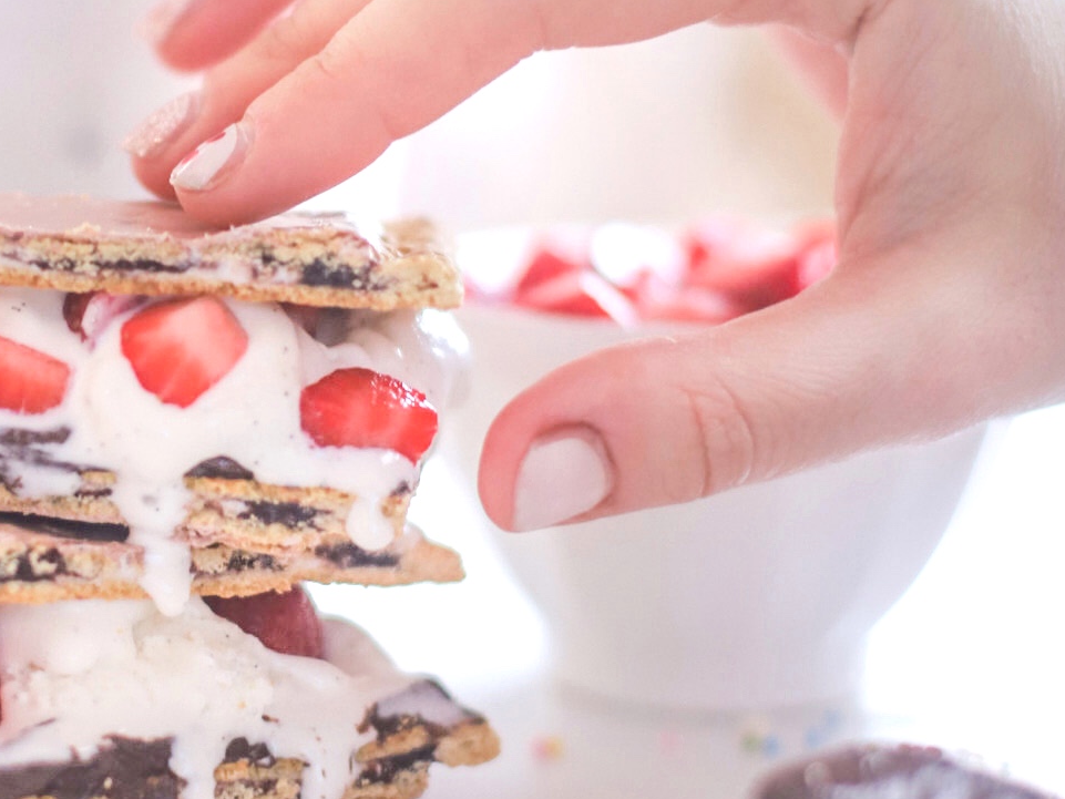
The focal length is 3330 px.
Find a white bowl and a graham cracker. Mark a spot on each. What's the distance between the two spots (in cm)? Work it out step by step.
White bowl: pixel (714, 556), depth ≈ 39.5 cm
Graham cracker: pixel (21, 554), depth ≈ 35.5 cm
Offset across the image ≈ 8.0 cm
Depth offset = 39.5 - 35.5 = 4.0 cm
Straight-line distance = sqrt(offset across the image^2 + depth offset^2) = sqrt(8.0^2 + 4.0^2) = 8.9 cm
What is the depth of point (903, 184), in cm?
37.8
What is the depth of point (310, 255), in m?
0.36
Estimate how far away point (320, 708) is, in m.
0.37
